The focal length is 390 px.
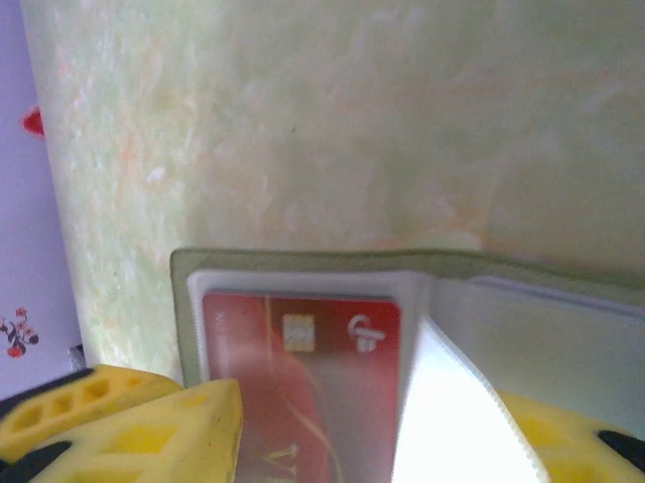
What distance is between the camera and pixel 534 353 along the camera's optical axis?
0.320 feet

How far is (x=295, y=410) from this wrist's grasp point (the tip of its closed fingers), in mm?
28

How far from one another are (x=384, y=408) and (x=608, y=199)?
7.5 cm

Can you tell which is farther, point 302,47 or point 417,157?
point 302,47

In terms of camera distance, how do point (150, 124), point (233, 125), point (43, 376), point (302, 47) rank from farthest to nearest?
1. point (43, 376)
2. point (150, 124)
3. point (233, 125)
4. point (302, 47)

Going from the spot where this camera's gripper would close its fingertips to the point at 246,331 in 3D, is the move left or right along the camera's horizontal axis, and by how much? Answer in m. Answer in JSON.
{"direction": "left", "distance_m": 0.025}

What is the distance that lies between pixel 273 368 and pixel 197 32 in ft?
0.508

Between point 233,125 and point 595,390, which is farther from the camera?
point 233,125

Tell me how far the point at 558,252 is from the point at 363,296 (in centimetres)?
4.8

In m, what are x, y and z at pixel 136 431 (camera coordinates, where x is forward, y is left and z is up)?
(0.071, 0.035, -0.035)

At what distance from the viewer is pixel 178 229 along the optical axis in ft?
0.757

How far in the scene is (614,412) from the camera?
0.087m

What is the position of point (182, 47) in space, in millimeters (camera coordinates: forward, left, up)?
(190, 70, 95)

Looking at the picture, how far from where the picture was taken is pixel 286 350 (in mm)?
113

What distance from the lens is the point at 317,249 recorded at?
0.485 ft

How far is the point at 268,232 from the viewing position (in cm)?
16.8

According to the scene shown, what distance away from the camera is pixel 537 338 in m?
0.096

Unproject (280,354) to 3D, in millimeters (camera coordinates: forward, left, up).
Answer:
(114, 13, -33)

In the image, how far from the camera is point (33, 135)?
501 millimetres

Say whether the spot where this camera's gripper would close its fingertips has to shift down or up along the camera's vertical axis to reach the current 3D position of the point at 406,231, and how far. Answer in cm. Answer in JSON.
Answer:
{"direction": "up", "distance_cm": 4.0}

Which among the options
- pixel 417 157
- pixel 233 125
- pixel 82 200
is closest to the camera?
pixel 417 157

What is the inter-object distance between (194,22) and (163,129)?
2.54 inches

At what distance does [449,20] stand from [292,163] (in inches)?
2.85

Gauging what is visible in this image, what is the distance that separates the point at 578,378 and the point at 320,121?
0.345 feet

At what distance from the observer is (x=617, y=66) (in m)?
0.076

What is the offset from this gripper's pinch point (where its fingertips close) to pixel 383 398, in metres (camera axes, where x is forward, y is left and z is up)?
(0.016, -0.014, -0.007)

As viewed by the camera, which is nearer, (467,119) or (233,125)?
(467,119)
